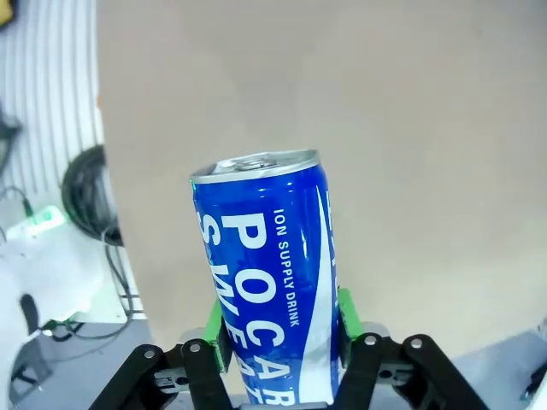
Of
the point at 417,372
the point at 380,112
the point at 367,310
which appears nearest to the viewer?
the point at 417,372

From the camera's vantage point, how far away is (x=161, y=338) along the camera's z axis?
0.326 meters

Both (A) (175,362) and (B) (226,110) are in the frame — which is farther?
(B) (226,110)

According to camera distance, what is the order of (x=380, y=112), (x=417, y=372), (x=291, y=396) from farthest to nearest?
1. (x=380, y=112)
2. (x=291, y=396)
3. (x=417, y=372)

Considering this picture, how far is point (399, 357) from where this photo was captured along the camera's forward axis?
9.5 cm

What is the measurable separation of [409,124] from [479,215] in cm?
13.0

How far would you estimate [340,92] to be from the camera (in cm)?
26.6

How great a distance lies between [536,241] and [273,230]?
0.391 metres

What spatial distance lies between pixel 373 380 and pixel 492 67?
0.335 metres

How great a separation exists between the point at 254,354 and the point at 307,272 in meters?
0.041

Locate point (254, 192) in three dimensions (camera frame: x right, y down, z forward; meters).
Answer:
(-0.006, -0.006, 0.090)

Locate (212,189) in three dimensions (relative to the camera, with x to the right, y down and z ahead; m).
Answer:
(-0.020, -0.007, 0.094)

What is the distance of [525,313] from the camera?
1.056ft

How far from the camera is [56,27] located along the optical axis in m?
0.367

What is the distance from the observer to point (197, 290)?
314mm

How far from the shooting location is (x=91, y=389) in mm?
1244

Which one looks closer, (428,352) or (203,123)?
(428,352)

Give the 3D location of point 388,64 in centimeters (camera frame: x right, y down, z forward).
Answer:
(10.5, -13.8, 25.8)

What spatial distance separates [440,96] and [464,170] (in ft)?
0.264

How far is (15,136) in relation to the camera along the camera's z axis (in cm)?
38.4

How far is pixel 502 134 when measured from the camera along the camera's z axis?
0.884ft

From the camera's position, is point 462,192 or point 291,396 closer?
point 291,396

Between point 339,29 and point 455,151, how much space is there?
0.542 feet
